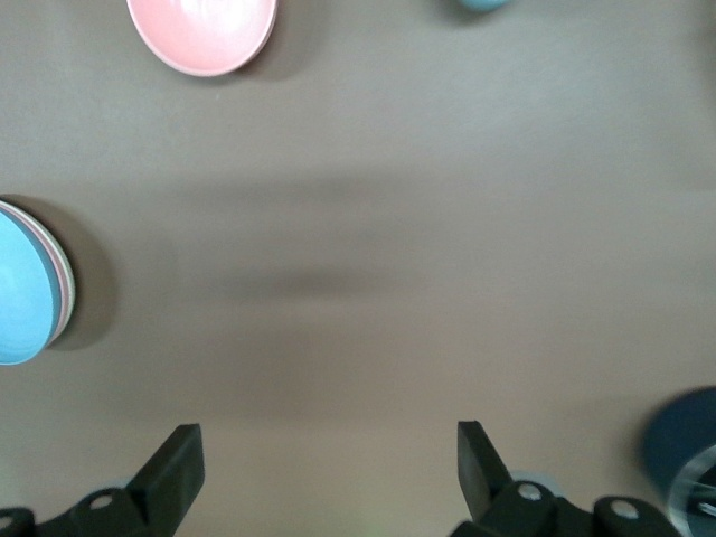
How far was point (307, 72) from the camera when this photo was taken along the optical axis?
430 millimetres

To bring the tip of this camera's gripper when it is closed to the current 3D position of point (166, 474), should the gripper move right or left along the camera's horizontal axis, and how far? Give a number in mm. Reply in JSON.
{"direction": "left", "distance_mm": 44}

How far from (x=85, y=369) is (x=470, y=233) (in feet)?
1.708

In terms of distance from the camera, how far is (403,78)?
0.422 m

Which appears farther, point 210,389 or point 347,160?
point 210,389

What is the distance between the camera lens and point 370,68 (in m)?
0.422

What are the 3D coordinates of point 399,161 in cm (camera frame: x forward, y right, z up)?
(44.4, 4.0, 11.1)

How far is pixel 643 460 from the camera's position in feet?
1.649

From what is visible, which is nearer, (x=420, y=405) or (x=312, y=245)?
(x=312, y=245)

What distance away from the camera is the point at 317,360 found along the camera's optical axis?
0.524 meters

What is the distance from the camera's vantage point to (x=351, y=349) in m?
0.514

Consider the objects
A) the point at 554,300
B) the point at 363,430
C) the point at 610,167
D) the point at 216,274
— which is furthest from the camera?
the point at 363,430

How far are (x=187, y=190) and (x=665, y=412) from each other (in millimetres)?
593

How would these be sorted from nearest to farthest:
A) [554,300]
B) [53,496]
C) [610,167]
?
[610,167], [554,300], [53,496]

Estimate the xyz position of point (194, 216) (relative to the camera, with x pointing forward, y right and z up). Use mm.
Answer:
(489, -189, 61)

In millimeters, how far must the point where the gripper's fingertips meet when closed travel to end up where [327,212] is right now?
330

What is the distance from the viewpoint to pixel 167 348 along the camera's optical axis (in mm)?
543

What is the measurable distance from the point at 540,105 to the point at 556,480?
0.444m

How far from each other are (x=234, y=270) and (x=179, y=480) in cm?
38.9

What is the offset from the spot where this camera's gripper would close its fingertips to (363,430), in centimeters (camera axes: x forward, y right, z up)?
(38.2, 1.4, -14.2)

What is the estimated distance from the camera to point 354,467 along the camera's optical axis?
1.851 ft

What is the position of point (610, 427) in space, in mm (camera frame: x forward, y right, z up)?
(506, 294, -186)

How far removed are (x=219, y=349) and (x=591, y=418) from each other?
1.487ft

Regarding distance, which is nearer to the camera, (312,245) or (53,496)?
(312,245)

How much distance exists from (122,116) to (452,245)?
0.383m

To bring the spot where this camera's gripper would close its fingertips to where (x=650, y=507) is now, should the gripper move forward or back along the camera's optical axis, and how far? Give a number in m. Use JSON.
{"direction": "back", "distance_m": 0.069}

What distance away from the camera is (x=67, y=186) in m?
0.495
